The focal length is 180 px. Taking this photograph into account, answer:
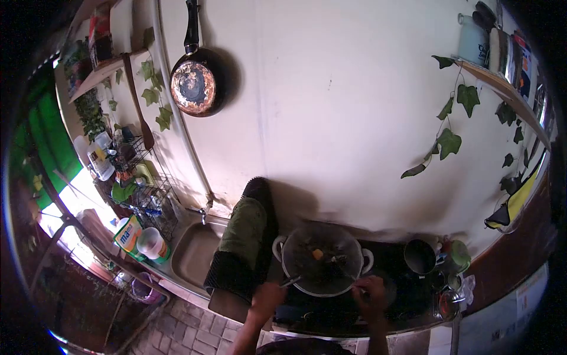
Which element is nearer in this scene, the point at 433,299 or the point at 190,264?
the point at 433,299

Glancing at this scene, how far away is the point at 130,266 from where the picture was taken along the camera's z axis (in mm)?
949

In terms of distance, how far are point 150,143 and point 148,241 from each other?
19.48 inches

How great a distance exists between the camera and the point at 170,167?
0.743 meters

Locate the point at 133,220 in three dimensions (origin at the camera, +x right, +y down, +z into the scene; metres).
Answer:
(-0.771, 0.188, 0.664)

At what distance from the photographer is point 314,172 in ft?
1.978

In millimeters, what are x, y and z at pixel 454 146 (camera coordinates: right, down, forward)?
(381, -82, 270)

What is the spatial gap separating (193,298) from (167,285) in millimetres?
239

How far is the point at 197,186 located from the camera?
0.776m

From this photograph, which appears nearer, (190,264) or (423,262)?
(423,262)

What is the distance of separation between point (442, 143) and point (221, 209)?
3.085 feet

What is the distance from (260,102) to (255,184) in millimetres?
300

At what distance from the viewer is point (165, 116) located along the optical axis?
0.519 metres

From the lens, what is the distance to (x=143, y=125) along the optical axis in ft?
1.471

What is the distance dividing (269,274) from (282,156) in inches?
14.72

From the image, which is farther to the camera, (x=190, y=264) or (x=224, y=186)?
(x=190, y=264)

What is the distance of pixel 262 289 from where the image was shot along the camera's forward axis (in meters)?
0.465

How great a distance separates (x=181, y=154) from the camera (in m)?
0.657

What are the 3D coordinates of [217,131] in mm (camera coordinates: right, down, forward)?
(-221, -166, 542)

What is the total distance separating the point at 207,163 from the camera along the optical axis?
674 mm

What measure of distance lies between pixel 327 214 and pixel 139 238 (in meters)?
0.891
